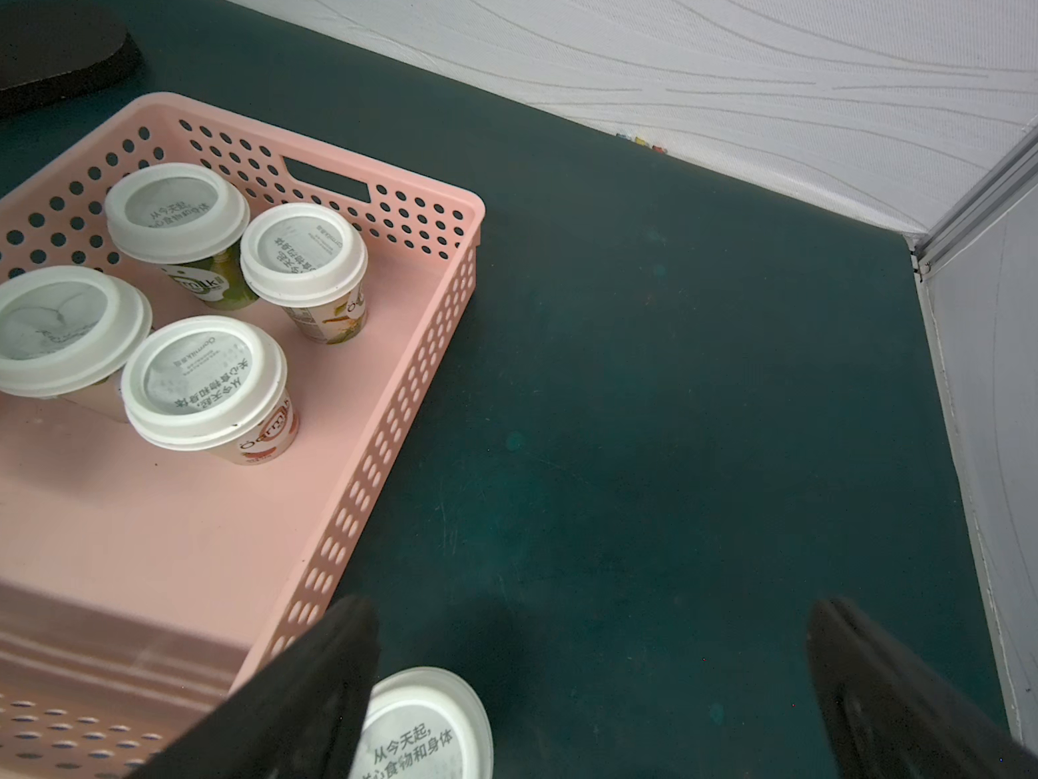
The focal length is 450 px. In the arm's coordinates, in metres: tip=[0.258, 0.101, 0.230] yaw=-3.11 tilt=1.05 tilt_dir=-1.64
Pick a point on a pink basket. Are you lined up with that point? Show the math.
Pink basket: at (134, 570)
Spot straight below the gripper: (517, 665)
Error right in the picture ≈ -0.227 m
Error up in the picture ≈ 0.039 m
Picture right, in the arm's axes = (cos(yaw), sin(yaw)) = (cos(-3.11), sin(-3.11)) = (-1.000, -0.032)
Picture up, in the arm's axes = (-sin(yaw), cos(yaw)) = (0.032, -1.000)
Move = error right × picture right + error up × picture up = -0.227 × (-1.000, -0.032) + 0.039 × (0.032, -1.000) = (0.228, -0.032) m
Target = tip + move = (0.258, 0.101) + (0.228, -0.032) = (0.486, 0.069) m
Distance to move = √(0.228² + (-0.032)²) = 0.230 m
Lined up (within 0.02 m)? 0.230 ≥ 0.02, so no
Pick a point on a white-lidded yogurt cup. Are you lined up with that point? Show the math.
White-lidded yogurt cup: at (206, 375)
Spot straight below the gripper: (517, 665)
Error right in the picture ≈ -0.191 m
Error up in the picture ≈ 0.123 m
Picture right, in the arm's axes = (cos(yaw), sin(yaw)) = (cos(-3.11), sin(-3.11)) = (-1.000, -0.032)
Picture up, in the arm's axes = (-sin(yaw), cos(yaw)) = (0.032, -1.000)
Move = error right × picture right + error up × picture up = -0.191 × (-1.000, -0.032) + 0.123 × (0.032, -1.000) = (0.195, -0.117) m
Target = tip + move = (0.258, 0.101) + (0.195, -0.117) = (0.453, -0.016) m
Distance to move = √(0.195² + (-0.117)²) = 0.227 m
Lined up (within 0.02 m)? 0.227 ≥ 0.02, so no
